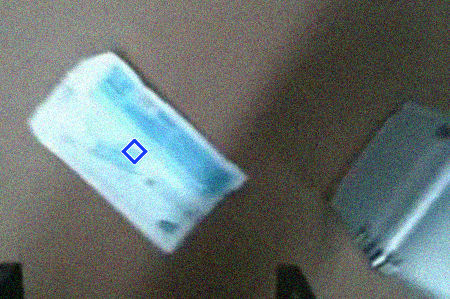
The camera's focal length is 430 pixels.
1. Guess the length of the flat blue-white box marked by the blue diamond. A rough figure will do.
About 24 cm.
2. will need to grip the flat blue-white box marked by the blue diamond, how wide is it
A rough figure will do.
Somewhere near 14 cm.
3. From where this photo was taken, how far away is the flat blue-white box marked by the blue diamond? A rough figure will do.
52 cm, roughly.
